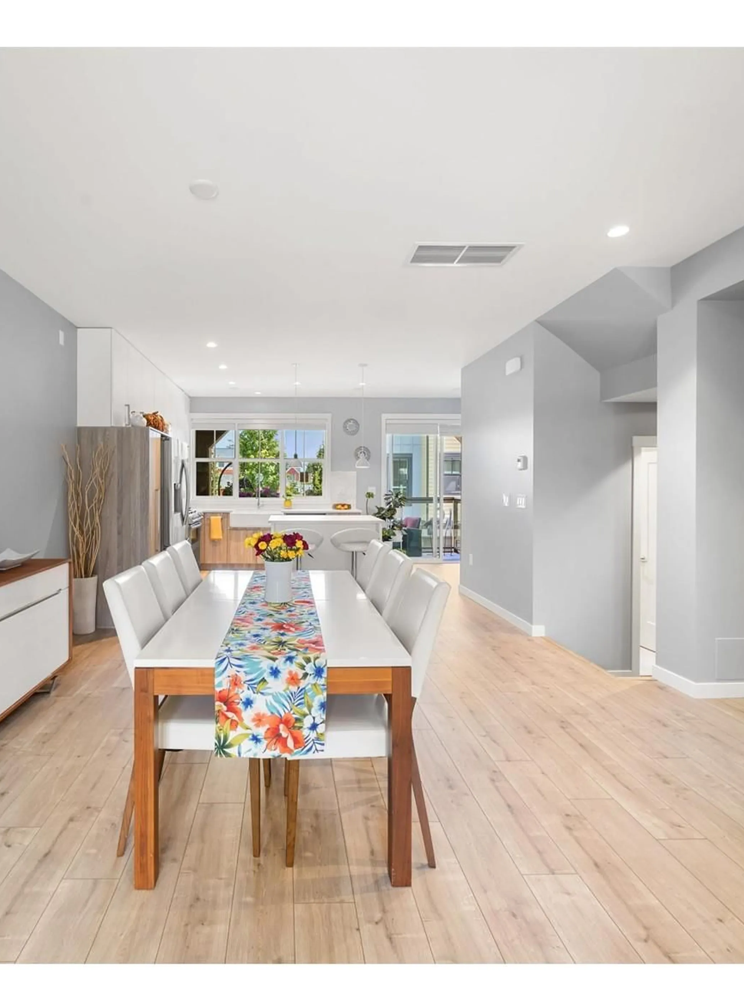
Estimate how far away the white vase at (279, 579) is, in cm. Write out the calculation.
Endpoints: (279, 561), (279, 603)
Actual size: about 18.8 cm
Size in the image = 603 - 561 = 42 px
Focal length: about 610 px
Depth = focal length * actual size / size in the image = 610 * 18.8 / 42 = 273.0 cm
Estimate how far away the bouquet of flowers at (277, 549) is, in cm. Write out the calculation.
Endpoints: (246, 546), (309, 547)
Actual size: about 28.5 cm
Size in the image = sqrt((309 - 246)^2 + (547 - 546)^2) = 63 px
Depth = focal length * actual size / size in the image = 610 * 28.5 / 63 = 276.0 cm
